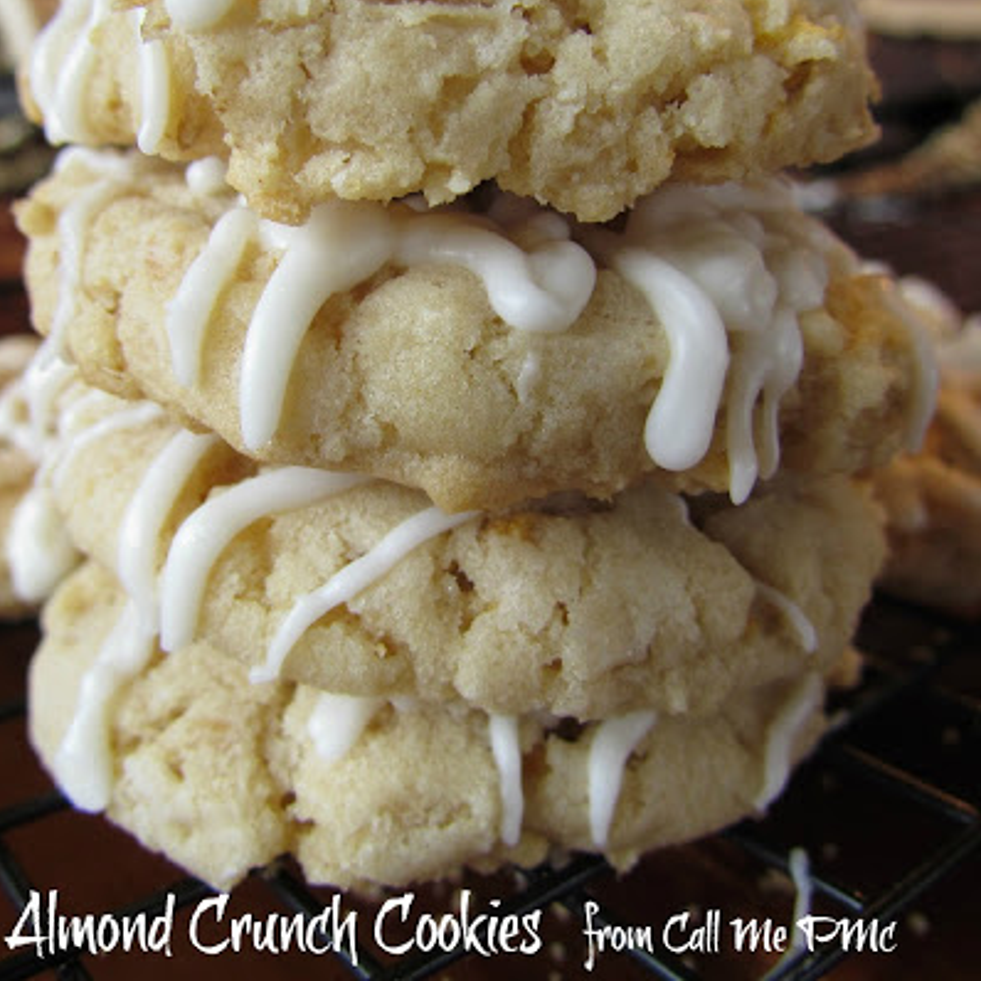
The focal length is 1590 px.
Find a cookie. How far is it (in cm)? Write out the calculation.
Pixel: (484, 333)
Edges: (25, 274), (928, 378)
Span in pixels = sqrt((928 - 25)**2 + (378 - 274)**2) = 909 px
Physical span ~ 7.1 cm
Distance from the camera = focal length * physical span / span in pixels = 1590 * 7.1 / 909 = 12.4 cm
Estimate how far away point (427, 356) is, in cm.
12.1
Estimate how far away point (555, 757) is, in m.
0.141
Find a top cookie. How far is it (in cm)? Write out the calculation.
Pixel: (452, 40)
Edges: (52, 25), (858, 55)
Span in pixels = sqrt((858 - 52)**2 + (55 - 25)**2) = 807 px
Physical span ~ 5.9 cm
Distance from the camera = focal length * physical span / span in pixels = 1590 * 5.9 / 807 = 11.6 cm
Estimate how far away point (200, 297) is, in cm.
12.5
